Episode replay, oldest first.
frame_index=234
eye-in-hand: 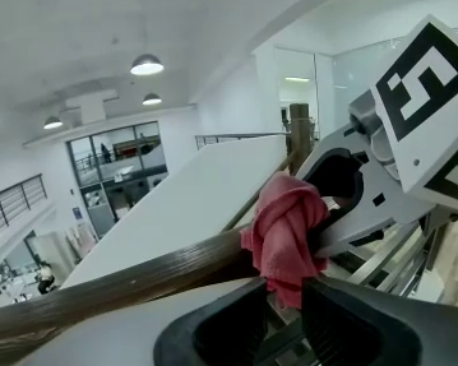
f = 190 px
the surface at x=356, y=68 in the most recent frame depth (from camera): 2.6 m
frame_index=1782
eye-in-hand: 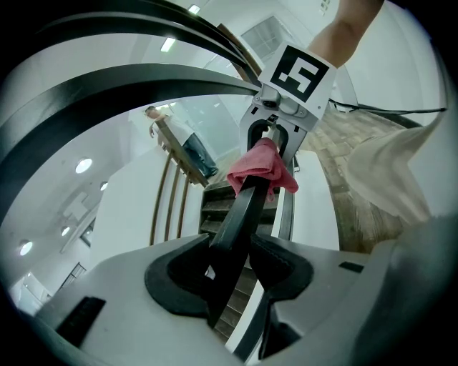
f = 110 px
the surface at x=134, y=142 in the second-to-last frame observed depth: 7.3 m
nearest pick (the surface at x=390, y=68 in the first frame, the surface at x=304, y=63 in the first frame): the surface at x=390, y=68 in the first frame
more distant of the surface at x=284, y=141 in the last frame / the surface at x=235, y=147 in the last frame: the surface at x=235, y=147 in the last frame
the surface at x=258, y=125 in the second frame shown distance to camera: 0.2 m
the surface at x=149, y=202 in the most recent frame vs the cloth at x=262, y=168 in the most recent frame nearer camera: the cloth at x=262, y=168 in the most recent frame
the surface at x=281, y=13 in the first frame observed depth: 1.5 m
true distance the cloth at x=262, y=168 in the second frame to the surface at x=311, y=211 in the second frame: 0.4 m
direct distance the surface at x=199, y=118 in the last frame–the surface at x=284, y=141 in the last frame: 3.7 m
